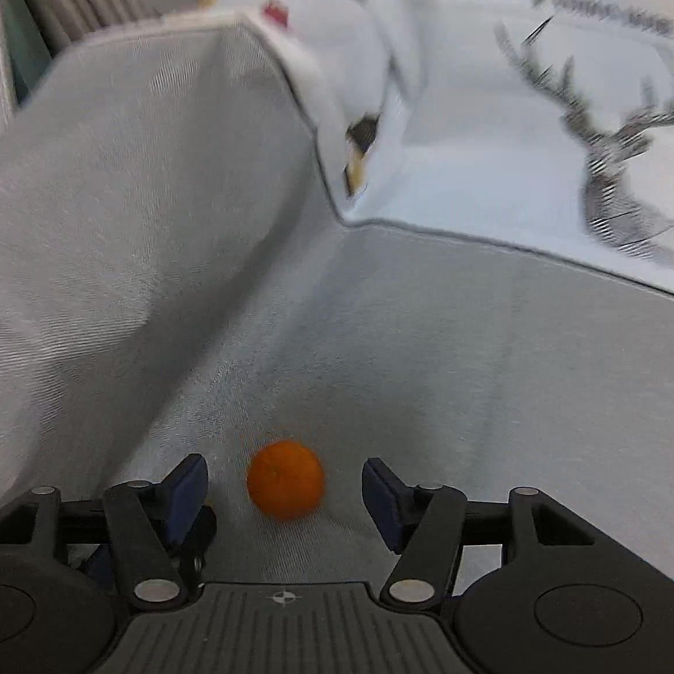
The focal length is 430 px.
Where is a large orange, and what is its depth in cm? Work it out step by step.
Position in the image: (284, 473)
Opposite edges: (267, 445), (302, 515)
Size in the image = √((302 − 267)² + (515 − 445)²) = 78 px
True size ≈ 3.8 cm
Distance = focal length × true size / size in the image = 430 × 3.8 / 78 = 20.9 cm
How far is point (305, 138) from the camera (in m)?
0.24
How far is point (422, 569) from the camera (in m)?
0.06
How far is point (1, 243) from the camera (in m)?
0.14
